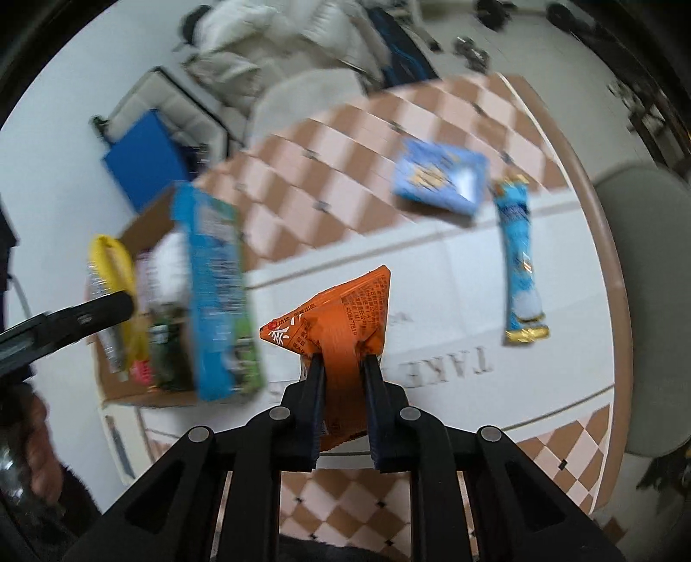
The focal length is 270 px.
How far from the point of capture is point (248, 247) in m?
0.35

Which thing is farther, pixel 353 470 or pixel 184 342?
pixel 184 342

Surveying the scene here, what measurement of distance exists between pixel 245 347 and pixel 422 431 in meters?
0.26

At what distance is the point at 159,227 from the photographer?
323 mm

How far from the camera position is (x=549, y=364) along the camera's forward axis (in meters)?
0.22

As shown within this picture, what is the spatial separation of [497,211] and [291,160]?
27.9 centimetres

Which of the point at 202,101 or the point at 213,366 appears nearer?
the point at 213,366

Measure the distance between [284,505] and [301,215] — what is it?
42.8cm

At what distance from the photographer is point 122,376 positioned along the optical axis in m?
0.36

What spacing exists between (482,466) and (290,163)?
384 mm

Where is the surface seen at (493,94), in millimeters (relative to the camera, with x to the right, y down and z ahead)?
(212, -282, 254)

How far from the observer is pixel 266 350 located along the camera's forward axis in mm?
327

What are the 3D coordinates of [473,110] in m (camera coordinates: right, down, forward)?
(0.173, -0.246, 0.264)

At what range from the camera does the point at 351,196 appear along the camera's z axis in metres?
0.31

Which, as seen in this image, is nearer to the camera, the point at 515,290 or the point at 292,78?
the point at 515,290

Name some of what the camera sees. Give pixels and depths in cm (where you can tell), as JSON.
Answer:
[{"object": "white mat", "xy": [454, 303], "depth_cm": 26.4}, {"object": "sponge", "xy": [110, 277]}, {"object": "long light-blue stick packet", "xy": [521, 264], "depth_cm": 22.7}, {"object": "blue square packet", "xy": [441, 177], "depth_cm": 25.1}, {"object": "checkered table", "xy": [346, 143], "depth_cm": 31.6}, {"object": "orange packet", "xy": [341, 316], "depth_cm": 12.0}]

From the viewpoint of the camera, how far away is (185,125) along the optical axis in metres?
0.73

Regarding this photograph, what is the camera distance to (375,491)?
0.27m
